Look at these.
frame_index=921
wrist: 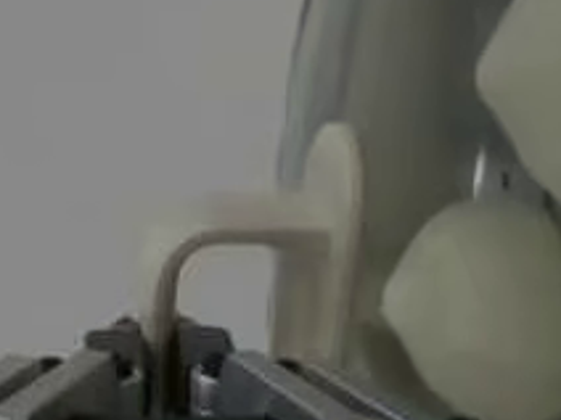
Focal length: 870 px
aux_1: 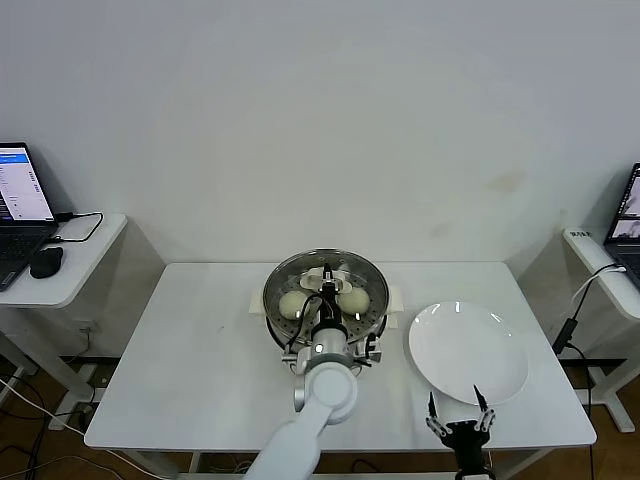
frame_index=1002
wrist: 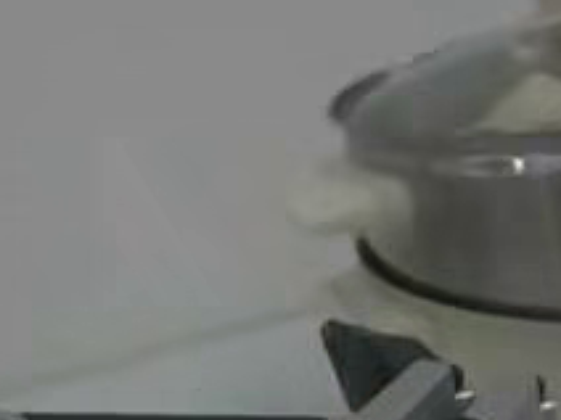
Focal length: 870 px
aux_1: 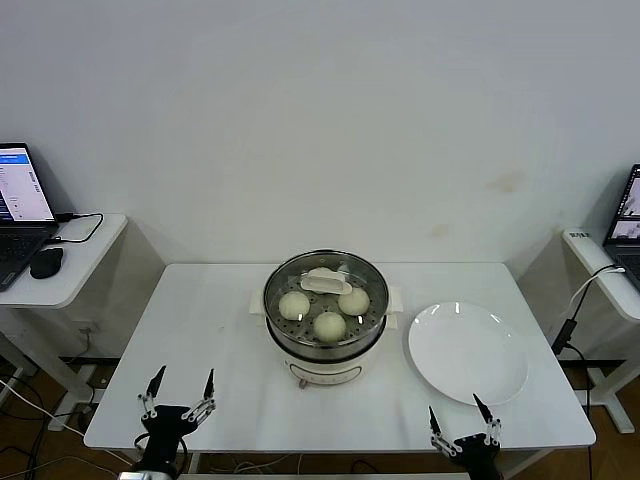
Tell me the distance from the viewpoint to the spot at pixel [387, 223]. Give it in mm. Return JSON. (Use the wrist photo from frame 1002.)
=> {"value_mm": 383}
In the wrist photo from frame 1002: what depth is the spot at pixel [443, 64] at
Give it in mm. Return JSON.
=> {"value_mm": 542}
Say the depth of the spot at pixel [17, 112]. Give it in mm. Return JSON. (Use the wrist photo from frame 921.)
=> {"value_mm": 485}
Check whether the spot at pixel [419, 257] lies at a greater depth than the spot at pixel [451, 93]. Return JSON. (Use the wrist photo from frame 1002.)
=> {"value": false}
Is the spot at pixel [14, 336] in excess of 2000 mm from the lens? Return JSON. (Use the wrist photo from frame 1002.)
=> {"value": false}
